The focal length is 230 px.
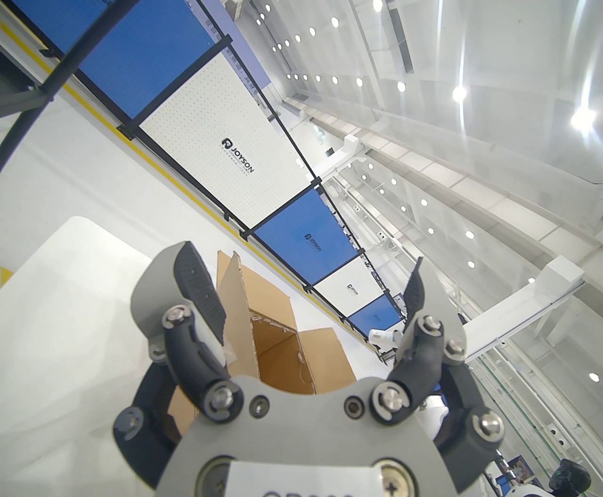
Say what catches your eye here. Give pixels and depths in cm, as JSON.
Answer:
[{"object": "box", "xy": [282, 348], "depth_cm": 63.2}]

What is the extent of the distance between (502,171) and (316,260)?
24.107ft

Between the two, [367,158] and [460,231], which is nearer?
[460,231]

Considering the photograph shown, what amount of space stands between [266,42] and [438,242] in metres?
11.618

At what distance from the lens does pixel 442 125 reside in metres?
7.480

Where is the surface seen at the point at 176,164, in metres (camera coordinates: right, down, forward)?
(-1.282, -0.834, 2.152)

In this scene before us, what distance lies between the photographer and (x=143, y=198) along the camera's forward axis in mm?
1615

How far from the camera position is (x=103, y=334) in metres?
0.364

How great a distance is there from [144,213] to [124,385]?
5.060 ft

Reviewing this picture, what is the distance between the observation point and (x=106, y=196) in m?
1.319

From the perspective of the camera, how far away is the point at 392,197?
10028 mm

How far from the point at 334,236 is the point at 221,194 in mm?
1607

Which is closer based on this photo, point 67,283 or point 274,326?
point 67,283

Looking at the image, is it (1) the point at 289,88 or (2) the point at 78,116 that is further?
(1) the point at 289,88

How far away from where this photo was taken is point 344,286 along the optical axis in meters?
4.014

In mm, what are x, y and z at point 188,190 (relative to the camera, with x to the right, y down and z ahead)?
(-1217, -601, 2263)

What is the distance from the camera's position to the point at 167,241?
5.188 ft

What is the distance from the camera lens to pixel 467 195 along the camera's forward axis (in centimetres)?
754.6
